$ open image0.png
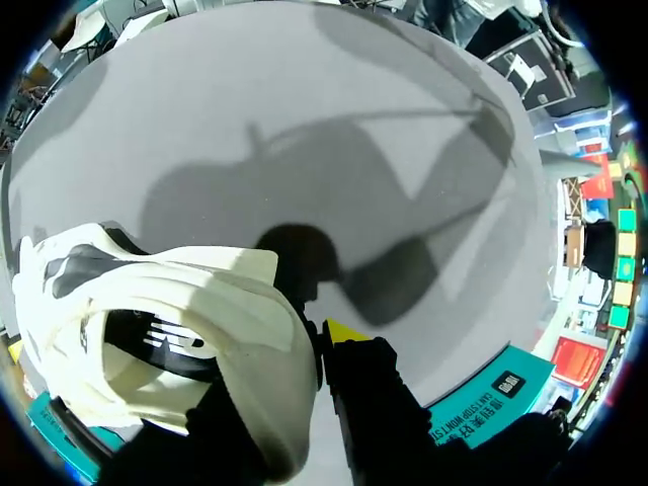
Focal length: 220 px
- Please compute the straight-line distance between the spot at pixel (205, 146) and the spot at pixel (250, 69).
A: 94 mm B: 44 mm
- A
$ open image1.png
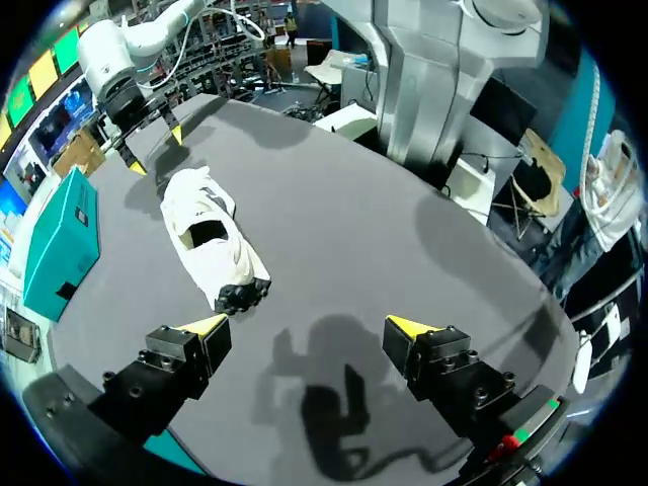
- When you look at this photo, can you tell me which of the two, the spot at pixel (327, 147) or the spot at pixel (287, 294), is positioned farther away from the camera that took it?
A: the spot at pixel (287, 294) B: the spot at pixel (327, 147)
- B
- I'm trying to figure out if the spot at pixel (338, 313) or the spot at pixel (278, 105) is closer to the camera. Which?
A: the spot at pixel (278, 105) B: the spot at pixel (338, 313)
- B
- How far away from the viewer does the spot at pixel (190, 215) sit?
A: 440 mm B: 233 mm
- B
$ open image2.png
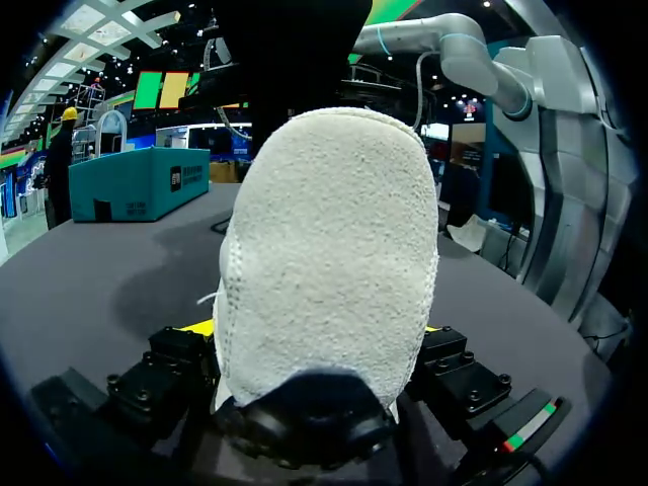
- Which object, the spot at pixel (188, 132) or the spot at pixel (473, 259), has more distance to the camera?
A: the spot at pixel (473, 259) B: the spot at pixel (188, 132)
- B
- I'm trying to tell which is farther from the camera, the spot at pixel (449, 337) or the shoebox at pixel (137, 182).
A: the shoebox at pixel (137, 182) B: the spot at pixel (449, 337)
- A
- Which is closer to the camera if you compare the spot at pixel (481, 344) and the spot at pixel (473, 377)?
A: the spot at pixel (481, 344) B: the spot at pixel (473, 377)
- B
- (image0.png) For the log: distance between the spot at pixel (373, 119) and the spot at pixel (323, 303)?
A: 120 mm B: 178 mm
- B
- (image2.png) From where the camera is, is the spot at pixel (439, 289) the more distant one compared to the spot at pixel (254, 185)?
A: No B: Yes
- B
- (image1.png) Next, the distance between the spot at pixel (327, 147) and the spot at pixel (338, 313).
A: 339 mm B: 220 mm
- A
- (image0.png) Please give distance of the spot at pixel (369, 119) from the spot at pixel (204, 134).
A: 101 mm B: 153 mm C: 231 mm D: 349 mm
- B
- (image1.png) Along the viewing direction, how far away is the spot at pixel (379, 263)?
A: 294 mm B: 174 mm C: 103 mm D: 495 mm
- A
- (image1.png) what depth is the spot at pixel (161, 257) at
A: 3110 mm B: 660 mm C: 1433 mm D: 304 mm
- D
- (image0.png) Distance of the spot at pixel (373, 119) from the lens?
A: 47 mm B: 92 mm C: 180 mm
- C
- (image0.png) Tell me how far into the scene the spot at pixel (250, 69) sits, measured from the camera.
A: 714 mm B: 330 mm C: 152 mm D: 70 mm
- C
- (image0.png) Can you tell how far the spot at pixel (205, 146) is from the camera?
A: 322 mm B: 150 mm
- B
